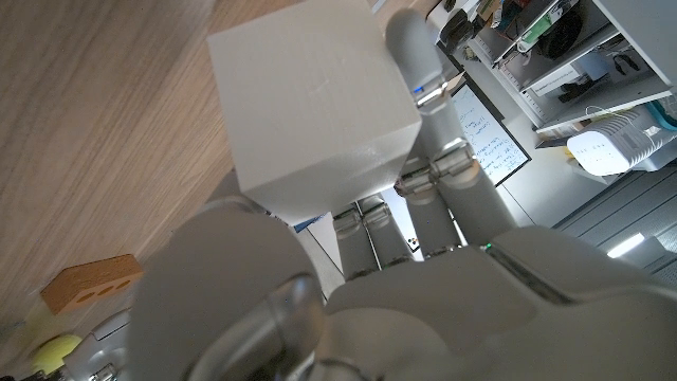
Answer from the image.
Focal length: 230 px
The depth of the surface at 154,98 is 0.230 m.
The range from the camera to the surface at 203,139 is 0.326 m.
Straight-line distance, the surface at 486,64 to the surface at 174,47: 2.369 m.
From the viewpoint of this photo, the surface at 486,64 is 1.925 m away.
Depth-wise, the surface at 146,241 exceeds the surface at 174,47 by 0.227 m.
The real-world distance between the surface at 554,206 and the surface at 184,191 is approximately 2.832 m.
